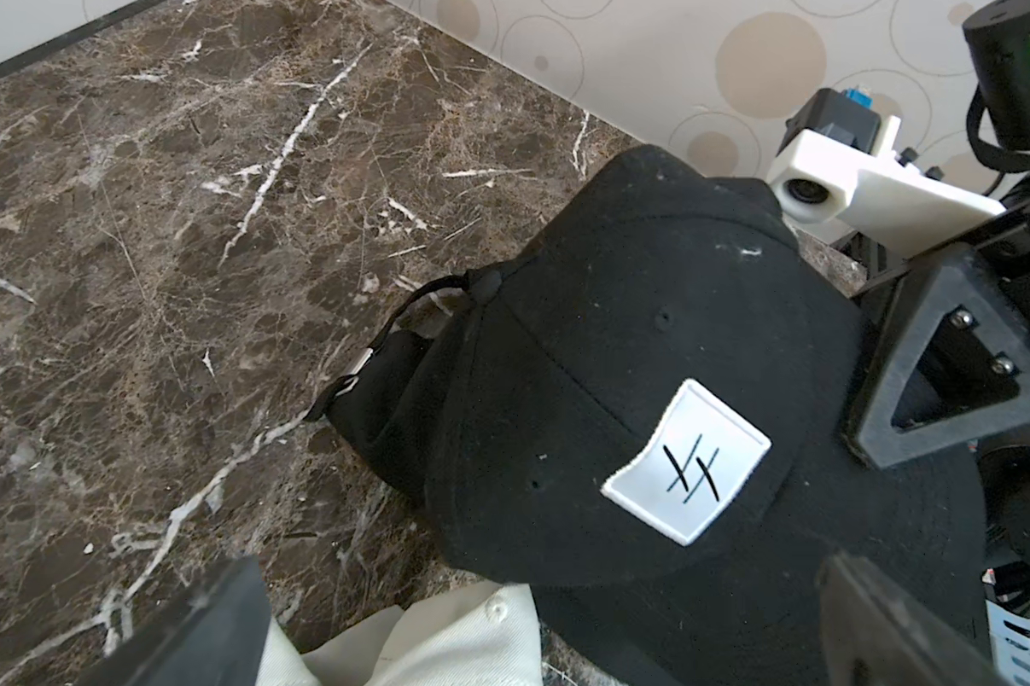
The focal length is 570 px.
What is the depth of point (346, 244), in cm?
42.3
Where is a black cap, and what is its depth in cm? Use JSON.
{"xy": [661, 299], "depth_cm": 20.0}
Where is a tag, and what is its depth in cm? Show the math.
Location: (678, 484)
Edges: (644, 521), (732, 410)
Apparent size = √((732 − 644)² + (521 − 410)²) = 142 px
Real size ≈ 4.9 cm
Depth = focal length × real size ÷ apparent size = 570 × 4.9 ÷ 142 = 19.7 cm
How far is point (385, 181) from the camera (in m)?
0.469
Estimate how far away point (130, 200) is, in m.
0.393
